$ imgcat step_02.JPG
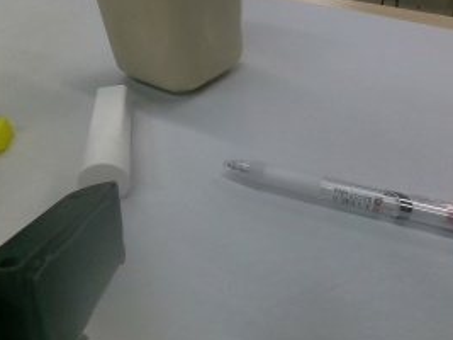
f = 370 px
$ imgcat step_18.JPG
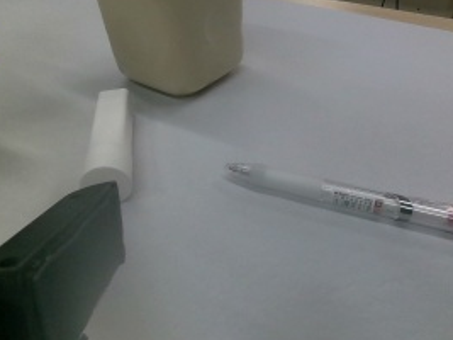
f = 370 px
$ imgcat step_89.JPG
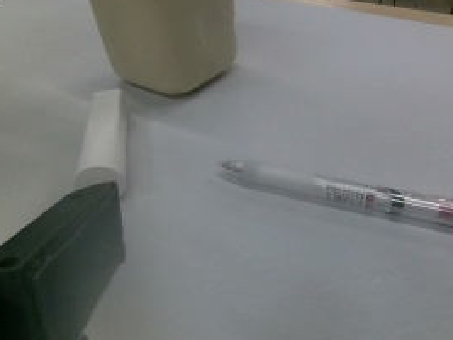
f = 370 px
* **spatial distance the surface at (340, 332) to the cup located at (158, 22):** 20 centimetres
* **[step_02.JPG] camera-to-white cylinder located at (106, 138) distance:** 20 centimetres
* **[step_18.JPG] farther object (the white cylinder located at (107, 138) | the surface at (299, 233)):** The white cylinder located at (107, 138)
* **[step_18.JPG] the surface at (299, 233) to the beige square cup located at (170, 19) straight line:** 15 centimetres
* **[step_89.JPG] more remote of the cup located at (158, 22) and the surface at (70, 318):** The cup located at (158, 22)
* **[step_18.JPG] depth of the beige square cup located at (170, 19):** 23 centimetres
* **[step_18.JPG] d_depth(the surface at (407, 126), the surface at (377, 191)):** 4 centimetres
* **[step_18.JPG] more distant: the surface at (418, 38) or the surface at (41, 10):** The surface at (41, 10)
